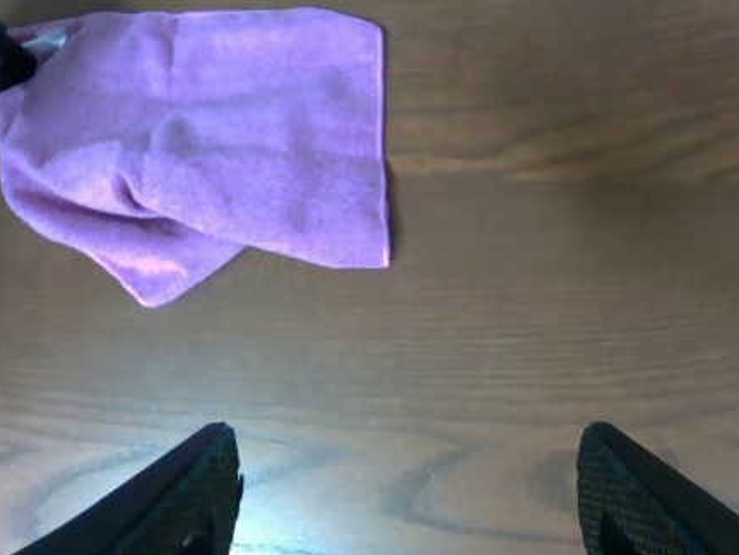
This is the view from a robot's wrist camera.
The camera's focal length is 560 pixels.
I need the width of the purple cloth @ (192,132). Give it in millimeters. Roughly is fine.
245 millimetres
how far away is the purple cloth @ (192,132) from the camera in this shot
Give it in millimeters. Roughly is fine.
349 millimetres
